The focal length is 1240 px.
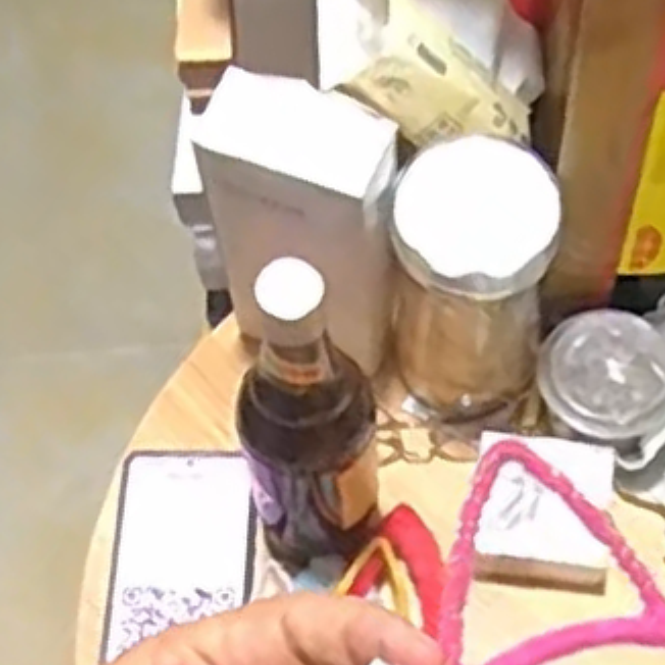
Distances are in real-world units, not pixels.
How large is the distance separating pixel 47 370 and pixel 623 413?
35.27 inches

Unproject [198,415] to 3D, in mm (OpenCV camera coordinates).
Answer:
(-81, 51, 768)

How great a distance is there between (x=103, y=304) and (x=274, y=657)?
1371mm

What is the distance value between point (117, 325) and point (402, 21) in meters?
1.030

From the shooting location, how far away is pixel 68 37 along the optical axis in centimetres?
190.8

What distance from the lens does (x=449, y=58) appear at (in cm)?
63.5

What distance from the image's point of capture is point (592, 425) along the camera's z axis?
69.0cm

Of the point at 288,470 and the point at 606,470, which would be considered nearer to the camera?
the point at 288,470

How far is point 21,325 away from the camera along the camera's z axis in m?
1.549

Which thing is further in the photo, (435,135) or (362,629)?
(435,135)

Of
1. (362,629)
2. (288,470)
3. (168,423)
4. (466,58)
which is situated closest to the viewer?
(362,629)

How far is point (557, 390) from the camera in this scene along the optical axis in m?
0.699

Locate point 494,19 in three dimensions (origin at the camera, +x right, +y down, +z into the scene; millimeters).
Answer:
(86, -164, 671)

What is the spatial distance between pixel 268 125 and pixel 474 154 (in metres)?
0.104

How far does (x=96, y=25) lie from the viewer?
1.908 m

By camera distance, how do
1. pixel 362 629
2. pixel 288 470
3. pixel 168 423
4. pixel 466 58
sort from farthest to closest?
pixel 168 423, pixel 466 58, pixel 288 470, pixel 362 629

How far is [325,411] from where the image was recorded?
1.850 ft

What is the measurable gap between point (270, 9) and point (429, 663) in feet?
1.704

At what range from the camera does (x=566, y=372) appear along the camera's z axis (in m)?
0.701

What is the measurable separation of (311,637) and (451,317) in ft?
1.370

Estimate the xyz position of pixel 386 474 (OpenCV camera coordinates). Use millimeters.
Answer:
(31, 82, 712)

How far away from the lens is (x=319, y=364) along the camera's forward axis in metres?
0.547

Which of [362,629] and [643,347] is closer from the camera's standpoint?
[362,629]
